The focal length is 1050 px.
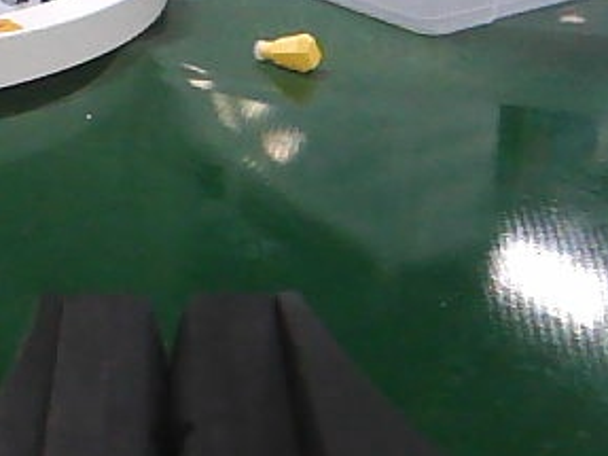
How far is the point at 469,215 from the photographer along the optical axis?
0.533m

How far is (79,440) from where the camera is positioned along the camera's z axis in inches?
3.68

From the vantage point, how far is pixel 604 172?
59.2 centimetres

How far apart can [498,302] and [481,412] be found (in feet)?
0.250

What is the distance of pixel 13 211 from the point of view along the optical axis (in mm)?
491

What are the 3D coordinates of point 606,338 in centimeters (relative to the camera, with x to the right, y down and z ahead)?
(11.9, 4.2, 45.2)

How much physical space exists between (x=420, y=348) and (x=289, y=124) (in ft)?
0.709

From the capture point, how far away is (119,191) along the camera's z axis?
0.519 meters

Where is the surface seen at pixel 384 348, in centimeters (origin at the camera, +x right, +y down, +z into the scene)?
(3.0, 4.6, 42.8)

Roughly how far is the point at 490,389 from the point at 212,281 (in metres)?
0.120

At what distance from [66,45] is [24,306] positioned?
0.257 m

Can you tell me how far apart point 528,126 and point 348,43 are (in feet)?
0.520

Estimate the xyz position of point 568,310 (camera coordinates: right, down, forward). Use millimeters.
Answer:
(109, 33, 467)

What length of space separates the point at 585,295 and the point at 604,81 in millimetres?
281

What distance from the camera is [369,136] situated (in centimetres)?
60.6

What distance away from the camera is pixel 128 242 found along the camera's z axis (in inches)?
18.70

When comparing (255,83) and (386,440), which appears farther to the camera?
(255,83)

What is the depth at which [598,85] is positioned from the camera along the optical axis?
0.709m

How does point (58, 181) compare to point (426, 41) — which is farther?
point (426, 41)

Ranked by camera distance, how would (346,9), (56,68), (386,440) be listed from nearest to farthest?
(386,440)
(56,68)
(346,9)

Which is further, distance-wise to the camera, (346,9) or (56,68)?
(346,9)

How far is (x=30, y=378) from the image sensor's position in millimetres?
103

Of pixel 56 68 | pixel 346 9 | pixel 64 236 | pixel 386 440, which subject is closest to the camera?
pixel 386 440
